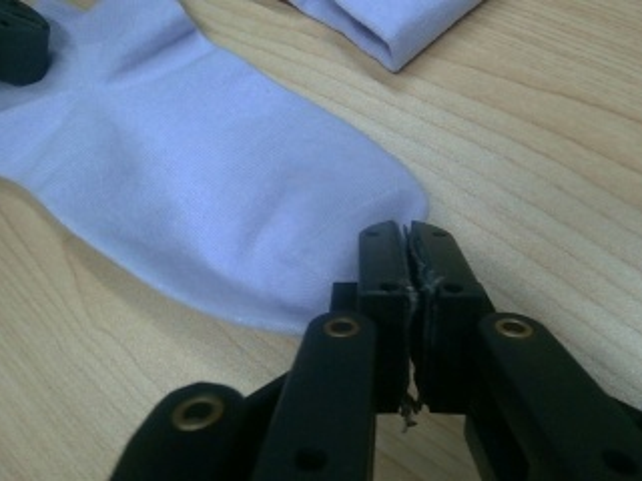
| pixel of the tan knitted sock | Not visible |
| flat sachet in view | No |
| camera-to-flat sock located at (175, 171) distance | 14.3 centimeters |
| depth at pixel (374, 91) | 14.2 centimeters |
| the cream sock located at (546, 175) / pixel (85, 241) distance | Cream sock not found |
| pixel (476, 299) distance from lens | 7.2 centimeters |
